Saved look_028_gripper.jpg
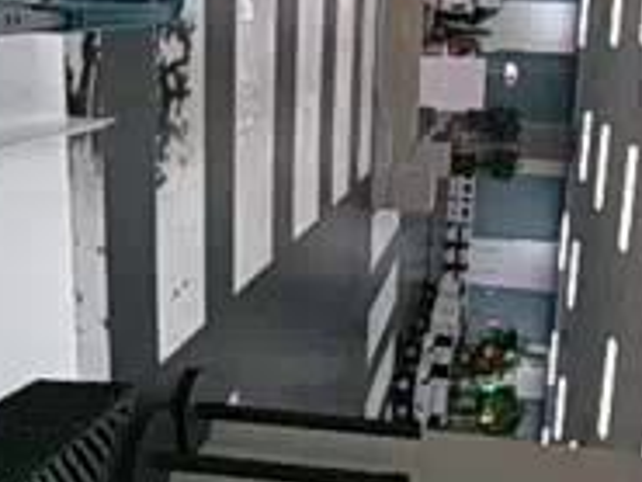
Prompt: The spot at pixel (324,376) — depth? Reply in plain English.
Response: Roughly 5.35 m.

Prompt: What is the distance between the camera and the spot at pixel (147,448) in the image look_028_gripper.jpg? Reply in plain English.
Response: Maybe 2.58 m.

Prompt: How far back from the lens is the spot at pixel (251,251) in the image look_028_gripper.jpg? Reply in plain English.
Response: Roughly 3.55 m from the viewpoint.

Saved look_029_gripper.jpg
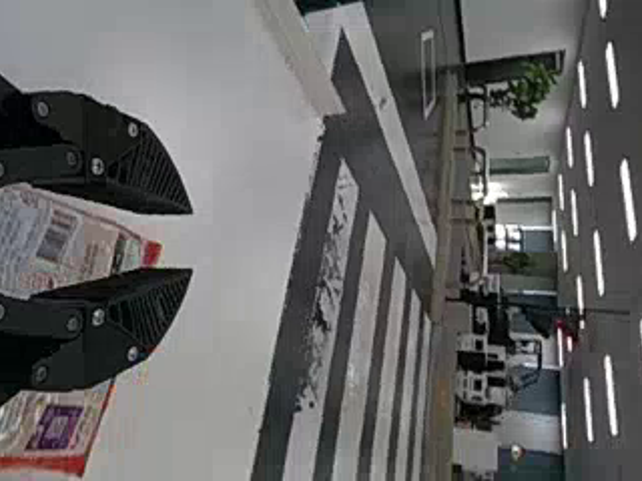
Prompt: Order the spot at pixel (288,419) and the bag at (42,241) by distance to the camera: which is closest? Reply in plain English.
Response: It's the bag at (42,241).

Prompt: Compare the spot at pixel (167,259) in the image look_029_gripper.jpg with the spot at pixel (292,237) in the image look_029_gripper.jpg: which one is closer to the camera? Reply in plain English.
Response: The spot at pixel (167,259) in the image look_029_gripper.jpg is in front.

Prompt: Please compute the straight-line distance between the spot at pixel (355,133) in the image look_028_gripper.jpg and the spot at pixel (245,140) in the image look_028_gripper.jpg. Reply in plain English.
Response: I get 2.49 m.

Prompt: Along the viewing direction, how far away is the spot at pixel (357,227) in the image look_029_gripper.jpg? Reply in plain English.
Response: I'd estimate 3.28 m.

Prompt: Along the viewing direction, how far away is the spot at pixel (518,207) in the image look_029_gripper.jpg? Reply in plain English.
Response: It's about 12.39 m away.

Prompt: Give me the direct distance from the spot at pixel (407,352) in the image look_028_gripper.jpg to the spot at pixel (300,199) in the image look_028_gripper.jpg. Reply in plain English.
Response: That's roughly 6.05 m.

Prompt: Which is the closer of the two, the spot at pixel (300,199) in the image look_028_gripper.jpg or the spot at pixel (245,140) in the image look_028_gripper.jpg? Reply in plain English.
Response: Should be the spot at pixel (245,140) in the image look_028_gripper.jpg.

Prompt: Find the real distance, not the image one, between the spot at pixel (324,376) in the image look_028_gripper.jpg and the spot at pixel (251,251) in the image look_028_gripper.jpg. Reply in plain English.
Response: Around 2.04 m, point to point.

